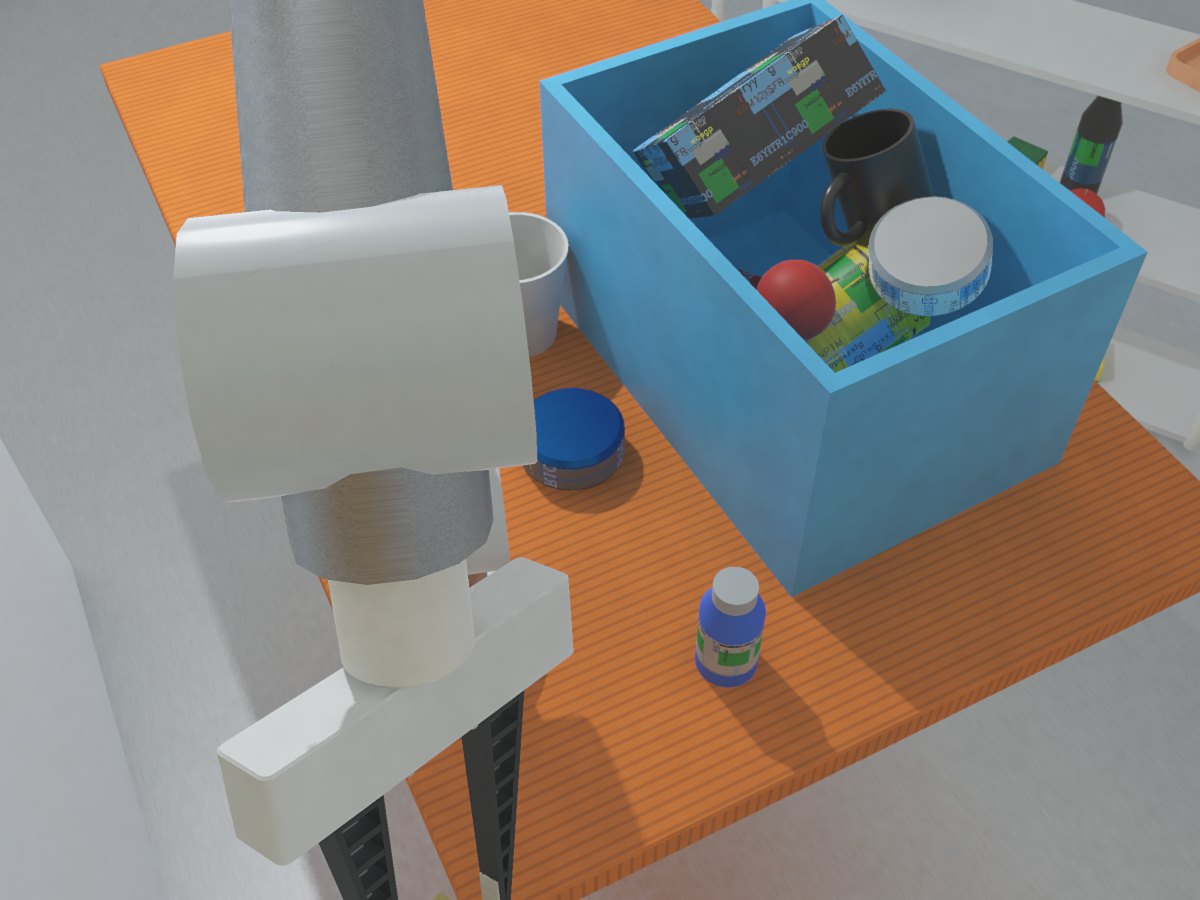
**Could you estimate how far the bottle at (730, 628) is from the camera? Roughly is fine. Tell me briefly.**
83 centimeters, roughly.

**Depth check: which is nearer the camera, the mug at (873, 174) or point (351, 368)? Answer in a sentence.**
Pretty sure it's point (351, 368).

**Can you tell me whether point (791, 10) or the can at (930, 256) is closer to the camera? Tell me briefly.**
the can at (930, 256)

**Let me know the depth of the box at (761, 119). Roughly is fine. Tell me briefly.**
94 centimeters from the camera.

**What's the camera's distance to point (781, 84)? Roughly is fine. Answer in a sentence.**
It's 94 centimeters away.

